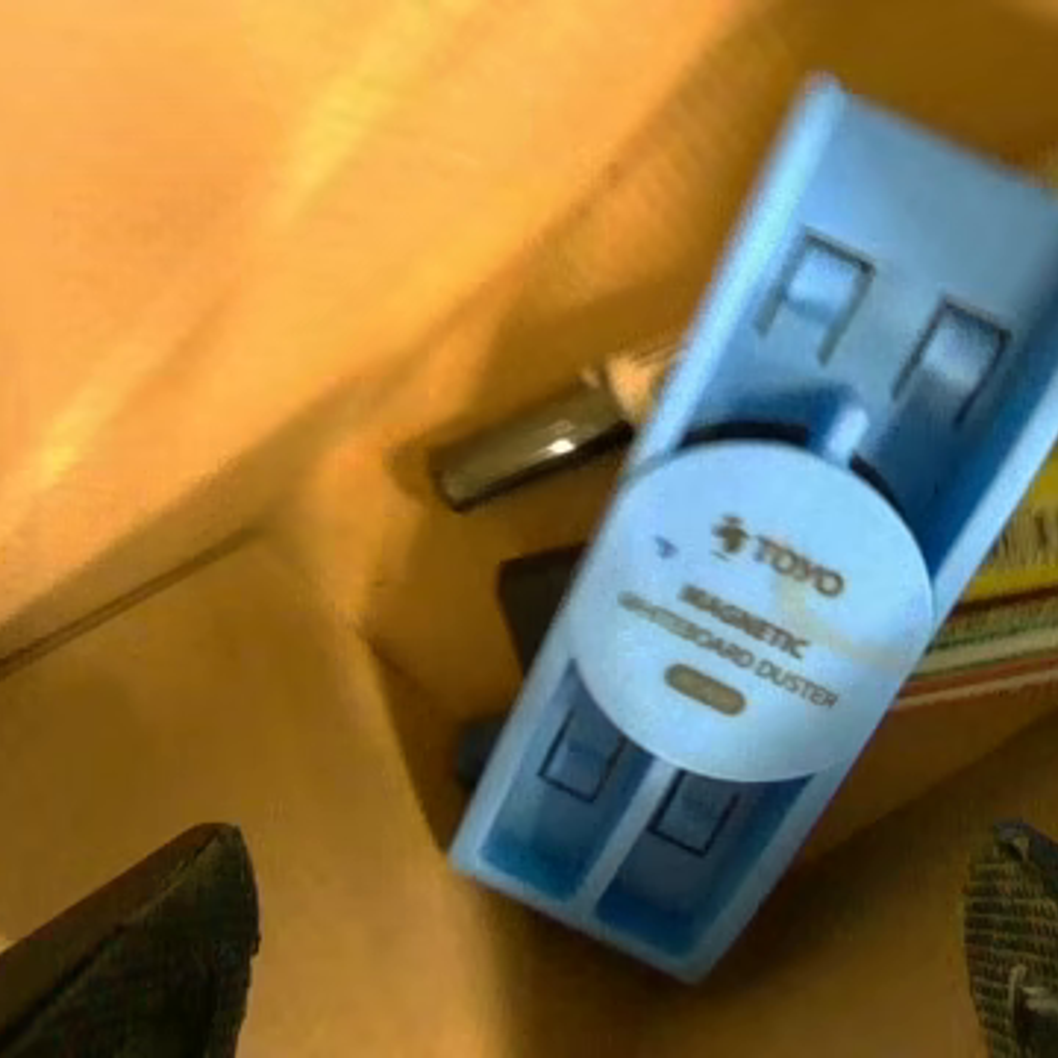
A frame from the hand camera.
- How wide is the blue magnetic whiteboard duster located at (921,292) where the fingers would close on it? [cm] Reply in plain English.
- 5.0 cm, roughly.
- I'd like the real length of the blue magnetic whiteboard duster located at (921,292), please. [cm] Reply in plain English.
- I'd guess 14.3 cm.
